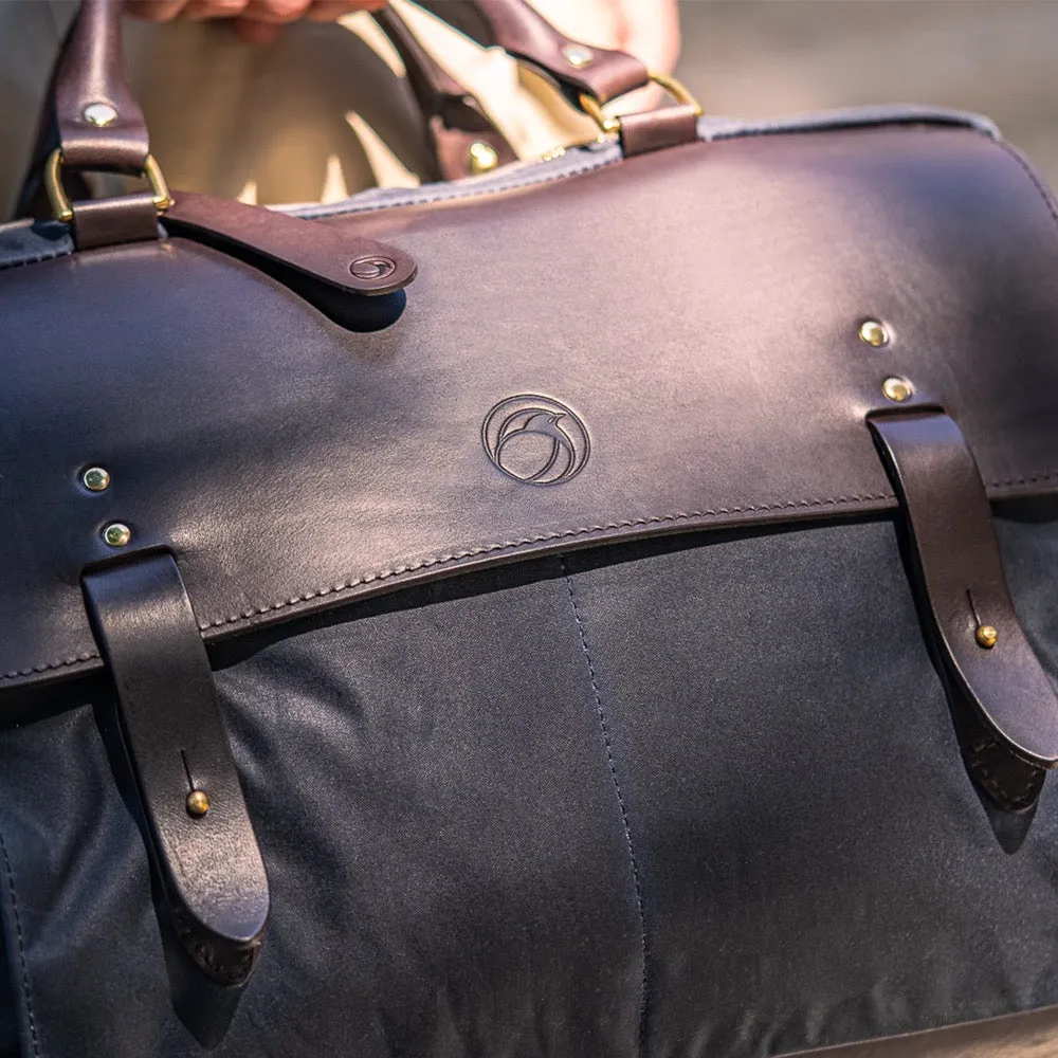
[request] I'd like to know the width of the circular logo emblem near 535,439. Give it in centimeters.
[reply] About 3.4cm, judging by the image.
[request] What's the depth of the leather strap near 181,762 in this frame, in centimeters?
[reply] I'd say 57.4cm.
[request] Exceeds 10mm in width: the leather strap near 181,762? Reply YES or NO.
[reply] YES
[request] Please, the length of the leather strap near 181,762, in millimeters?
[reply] Probably 124mm.
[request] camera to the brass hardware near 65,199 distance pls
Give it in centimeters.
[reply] The depth is 64.5cm.
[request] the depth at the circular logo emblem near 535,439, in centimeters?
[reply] I'd say 61.7cm.
